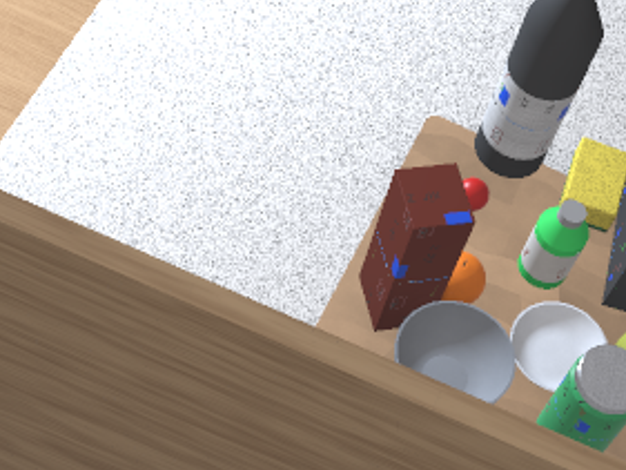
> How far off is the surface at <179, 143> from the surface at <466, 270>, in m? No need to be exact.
0.4
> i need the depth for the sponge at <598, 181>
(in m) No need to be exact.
1.6
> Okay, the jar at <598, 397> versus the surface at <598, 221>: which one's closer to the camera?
jar at <598, 397>
